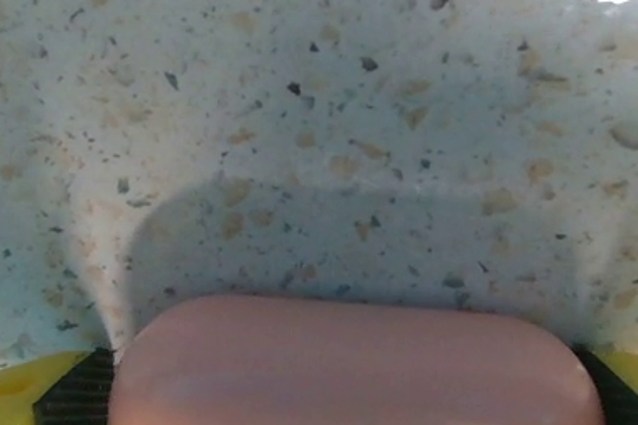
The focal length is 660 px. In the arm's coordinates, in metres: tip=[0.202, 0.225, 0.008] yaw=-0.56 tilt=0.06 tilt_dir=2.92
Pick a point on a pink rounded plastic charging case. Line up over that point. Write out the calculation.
Pink rounded plastic charging case: at (356, 412)
Going straight down, the gripper lands at: (339, 385)
Gap right in the picture ≈ 0.003 m
Gap up in the picture ≈ 0.015 m (measured parallel to the ground, though from here the point appears below the landing spot)
Picture right, in the arm's axes = (cos(yaw), sin(yaw)) = (cos(-0.56), sin(-0.56)) = (0.847, -0.531)
Picture up, in the arm's axes = (-sin(yaw), cos(yaw)) = (0.531, 0.847)
Move = gap right × picture right + gap up × picture up = 0.003 × (0.847, -0.531) + 0.015 × (0.531, 0.847) = (0.011, 0.011) m
New position = tip + move = (0.202, 0.225) + (0.011, 0.011) = (0.213, 0.236) m
Length of the move = √(0.011² + 0.011²) = 0.016 m
Lined up before moving (within 0.02 m)? 0.016 < 0.02, so yes
